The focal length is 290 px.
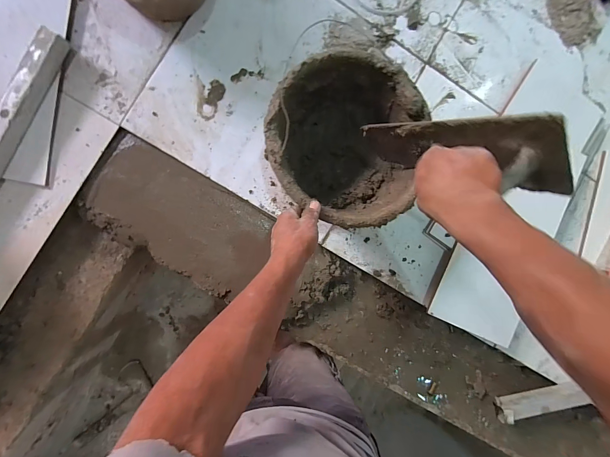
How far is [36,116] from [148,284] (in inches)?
21.23

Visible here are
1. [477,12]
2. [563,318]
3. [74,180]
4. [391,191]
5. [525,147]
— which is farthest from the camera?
[477,12]

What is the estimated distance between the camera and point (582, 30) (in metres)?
0.744

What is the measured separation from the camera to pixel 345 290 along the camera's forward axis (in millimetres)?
696

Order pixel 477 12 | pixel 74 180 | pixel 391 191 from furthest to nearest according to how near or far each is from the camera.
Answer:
1. pixel 477 12
2. pixel 74 180
3. pixel 391 191

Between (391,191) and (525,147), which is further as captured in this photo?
(391,191)

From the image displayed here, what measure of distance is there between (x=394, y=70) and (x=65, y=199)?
2.250 feet

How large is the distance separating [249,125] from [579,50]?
882mm

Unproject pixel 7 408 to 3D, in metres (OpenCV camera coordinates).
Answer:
(-0.663, 0.400, 0.639)

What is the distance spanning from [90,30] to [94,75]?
90 millimetres

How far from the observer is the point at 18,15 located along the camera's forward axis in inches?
22.21

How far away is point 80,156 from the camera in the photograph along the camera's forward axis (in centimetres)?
59.6

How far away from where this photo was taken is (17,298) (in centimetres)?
60.8

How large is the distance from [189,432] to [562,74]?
105.0 centimetres

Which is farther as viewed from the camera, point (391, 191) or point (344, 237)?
point (344, 237)

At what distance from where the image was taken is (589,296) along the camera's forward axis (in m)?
0.217

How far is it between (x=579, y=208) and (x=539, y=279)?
74.1 centimetres

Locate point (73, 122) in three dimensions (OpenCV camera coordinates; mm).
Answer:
(-480, -219, 593)

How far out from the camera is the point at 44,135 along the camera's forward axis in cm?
57.7

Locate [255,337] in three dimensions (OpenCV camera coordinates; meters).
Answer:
(-0.051, 0.113, 0.298)

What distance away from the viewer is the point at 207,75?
0.626 m

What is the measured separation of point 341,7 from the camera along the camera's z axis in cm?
66.5
